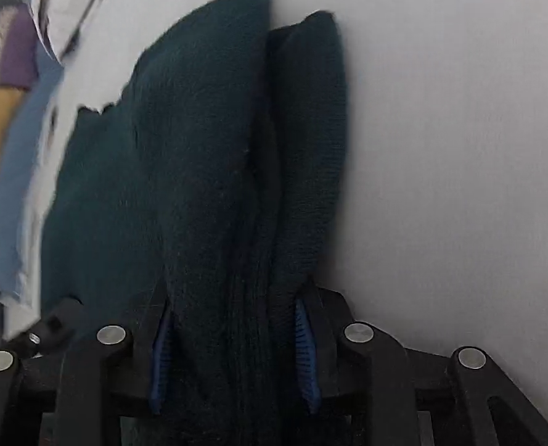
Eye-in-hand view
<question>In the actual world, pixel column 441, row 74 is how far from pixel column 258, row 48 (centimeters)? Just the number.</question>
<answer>5.5</answer>
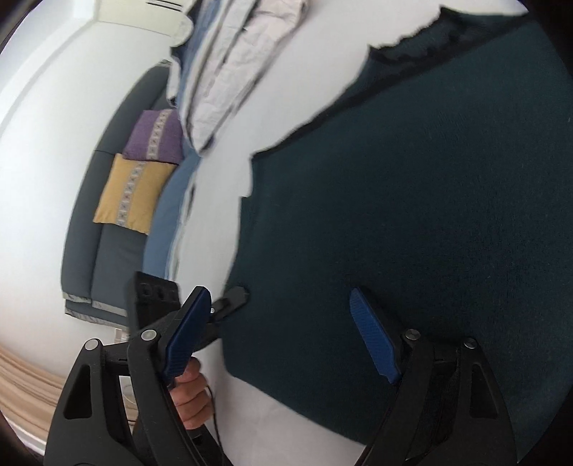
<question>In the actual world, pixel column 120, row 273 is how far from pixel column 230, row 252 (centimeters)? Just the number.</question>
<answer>104.1</answer>
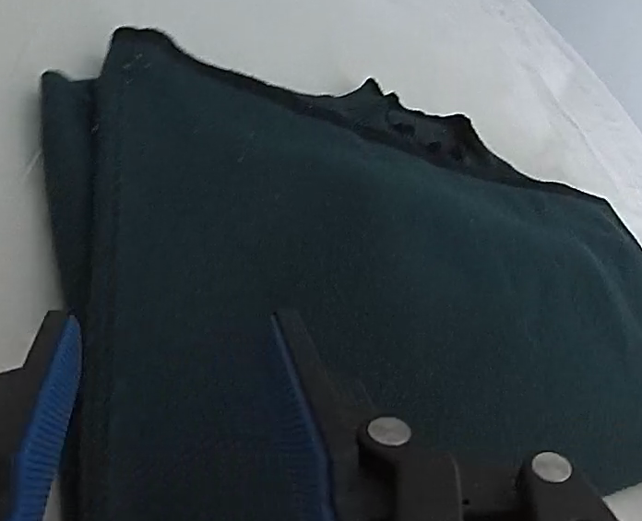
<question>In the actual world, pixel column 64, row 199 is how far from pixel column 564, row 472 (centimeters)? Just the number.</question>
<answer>18.3</answer>
